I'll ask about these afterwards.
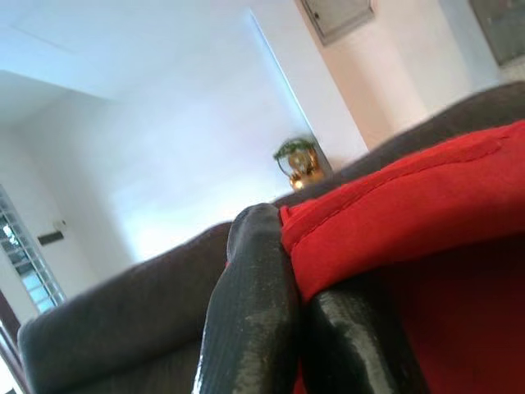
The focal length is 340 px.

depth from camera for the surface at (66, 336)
Roughly 874 mm.
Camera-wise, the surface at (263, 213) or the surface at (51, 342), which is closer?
That's the surface at (263, 213).
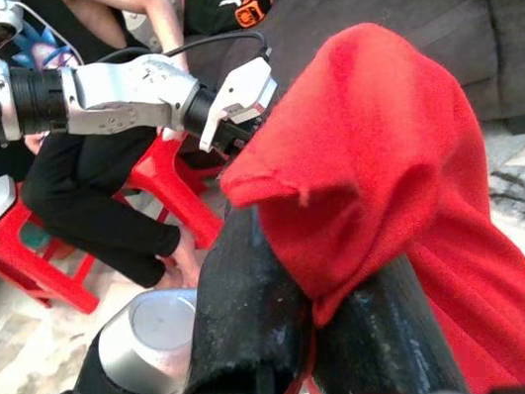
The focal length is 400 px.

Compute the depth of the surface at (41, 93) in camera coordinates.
The surface at (41, 93) sits about 340 mm away.
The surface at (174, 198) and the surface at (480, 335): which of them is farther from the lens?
The surface at (174, 198).
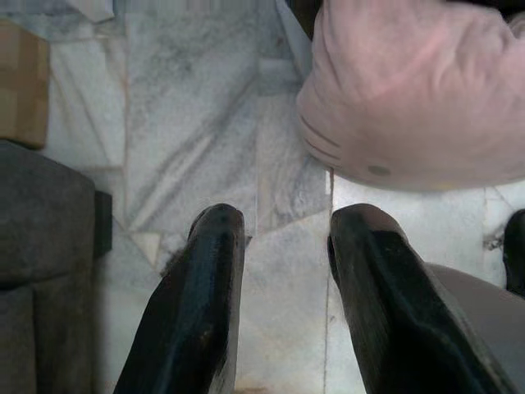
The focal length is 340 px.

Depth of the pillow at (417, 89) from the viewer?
It's 307 mm away.
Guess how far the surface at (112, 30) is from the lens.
It's about 700 mm away.
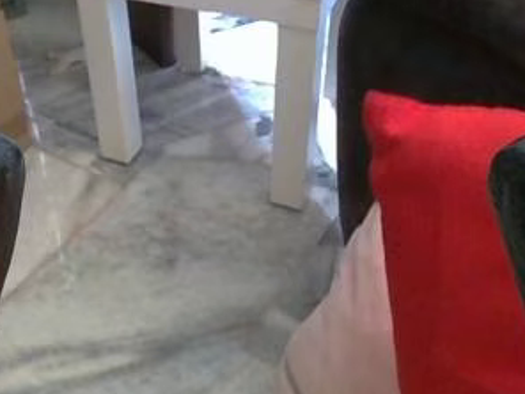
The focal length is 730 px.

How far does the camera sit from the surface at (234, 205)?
It's roughly 1025 mm from the lens.
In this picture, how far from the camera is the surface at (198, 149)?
1113 mm or so.
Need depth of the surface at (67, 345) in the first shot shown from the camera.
Its depth is about 874 mm.
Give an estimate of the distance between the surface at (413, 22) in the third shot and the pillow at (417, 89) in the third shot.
Best guess: 58 mm.
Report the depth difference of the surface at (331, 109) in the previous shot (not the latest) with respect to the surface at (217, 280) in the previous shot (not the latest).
The gap is 301 mm.
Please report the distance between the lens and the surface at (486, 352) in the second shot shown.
Roughly 108 mm from the viewpoint.
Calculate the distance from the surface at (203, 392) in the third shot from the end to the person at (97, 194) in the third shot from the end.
1097 mm or so.
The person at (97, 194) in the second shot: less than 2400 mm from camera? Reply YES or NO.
YES
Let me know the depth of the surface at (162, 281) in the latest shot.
Depth: 922 mm.
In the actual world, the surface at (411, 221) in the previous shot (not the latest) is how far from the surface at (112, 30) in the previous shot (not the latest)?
Somewhere around 713 mm.
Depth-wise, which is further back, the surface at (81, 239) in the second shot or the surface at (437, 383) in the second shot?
The surface at (81, 239) in the second shot sits farther back.
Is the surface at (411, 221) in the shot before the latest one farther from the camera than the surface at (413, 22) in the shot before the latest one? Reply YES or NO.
YES
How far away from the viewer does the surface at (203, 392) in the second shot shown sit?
The camera is 70 mm from the surface at (203, 392) in the second shot shown.
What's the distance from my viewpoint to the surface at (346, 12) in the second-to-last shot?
It's roughly 294 mm from the lens.
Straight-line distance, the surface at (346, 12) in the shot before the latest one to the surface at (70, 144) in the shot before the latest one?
roughly 655 mm
